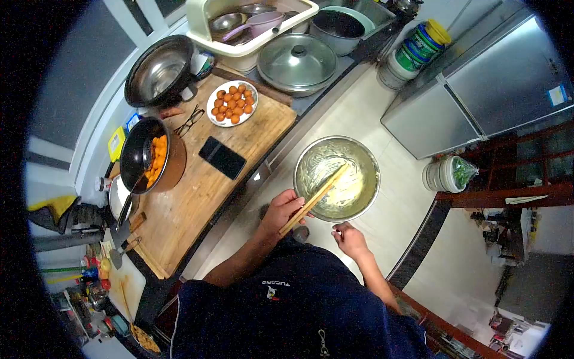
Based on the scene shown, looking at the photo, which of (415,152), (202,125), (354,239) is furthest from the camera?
(415,152)

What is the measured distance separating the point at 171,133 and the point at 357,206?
655 millimetres

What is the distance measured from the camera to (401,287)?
4.490ft

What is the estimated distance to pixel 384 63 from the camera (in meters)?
1.39

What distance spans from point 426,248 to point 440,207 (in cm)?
42.9

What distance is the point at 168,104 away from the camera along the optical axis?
472 millimetres

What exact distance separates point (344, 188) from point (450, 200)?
1.67 metres

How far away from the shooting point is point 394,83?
4.617ft

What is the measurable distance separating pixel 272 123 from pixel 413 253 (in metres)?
1.64

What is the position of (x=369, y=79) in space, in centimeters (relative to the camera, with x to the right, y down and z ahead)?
(61.0, -102.7, 153.2)

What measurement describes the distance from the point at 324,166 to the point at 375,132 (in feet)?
4.43

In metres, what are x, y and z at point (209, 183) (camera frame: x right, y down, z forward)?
(-0.311, -0.001, 0.524)

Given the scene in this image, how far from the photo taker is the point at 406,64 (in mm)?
1160

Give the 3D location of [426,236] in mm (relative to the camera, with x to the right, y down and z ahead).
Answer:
(1135, 507, 1428)

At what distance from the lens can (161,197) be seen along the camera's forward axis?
1.664ft

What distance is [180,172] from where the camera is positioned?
1.670 ft

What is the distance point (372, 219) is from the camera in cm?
170.5

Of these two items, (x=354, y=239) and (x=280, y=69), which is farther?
(x=280, y=69)

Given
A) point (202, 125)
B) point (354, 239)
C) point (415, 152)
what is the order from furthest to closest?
point (415, 152), point (202, 125), point (354, 239)

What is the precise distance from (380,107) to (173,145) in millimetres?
1659

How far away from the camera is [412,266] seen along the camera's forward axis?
1397 mm

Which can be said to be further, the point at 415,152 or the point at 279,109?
the point at 415,152
